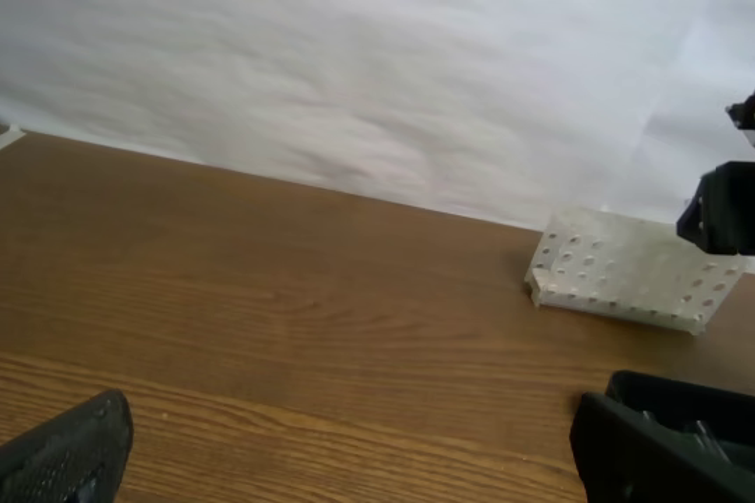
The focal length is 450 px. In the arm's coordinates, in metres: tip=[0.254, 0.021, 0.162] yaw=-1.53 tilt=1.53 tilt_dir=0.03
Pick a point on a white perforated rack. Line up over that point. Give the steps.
White perforated rack: at (617, 270)
Spot straight below the gripper: below the picture
Error right in the picture ≈ 0.273 m
Error up in the picture ≈ 0.337 m
Picture right, in the arm's axes = (cos(yaw), sin(yaw)) = (cos(-1.53), sin(-1.53)) = (0.041, -0.999)
Picture up, in the arm's axes = (-sin(yaw), cos(yaw)) = (0.999, 0.041)
Move = error right × picture right + error up × picture up = 0.273 × (0.041, -0.999) + 0.337 × (0.999, 0.041) = (0.348, -0.259) m
New position = tip + move = (0.254, 0.021) + (0.348, -0.259) = (0.602, -0.238) m
Length of the move = √(0.348² + (-0.259)²) = 0.434 m
Lined up already (within 0.02 m)? 0.434 ≥ 0.02, so no
